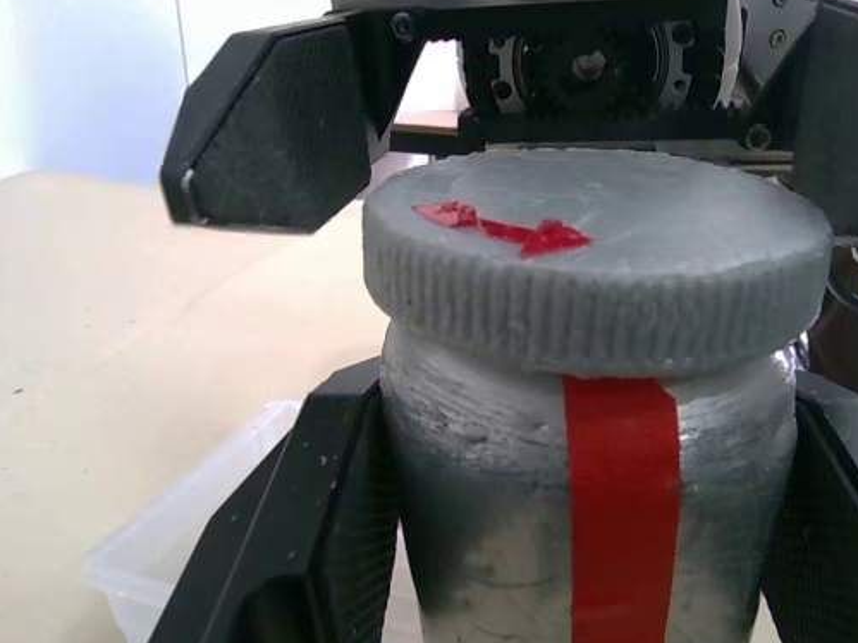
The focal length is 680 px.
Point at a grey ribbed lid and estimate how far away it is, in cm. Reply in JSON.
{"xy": [698, 274], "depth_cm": 5.8}
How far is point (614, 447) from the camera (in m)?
0.061
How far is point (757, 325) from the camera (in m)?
0.061
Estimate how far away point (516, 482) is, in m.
0.064
